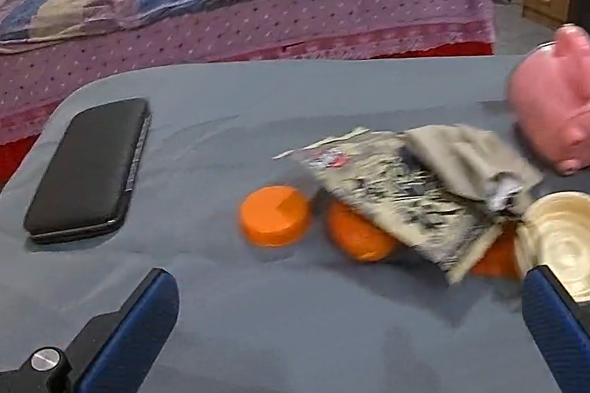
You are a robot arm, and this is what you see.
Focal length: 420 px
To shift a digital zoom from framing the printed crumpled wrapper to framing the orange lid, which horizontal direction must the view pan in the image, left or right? left
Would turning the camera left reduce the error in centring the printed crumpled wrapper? no
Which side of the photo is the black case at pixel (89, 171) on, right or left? left
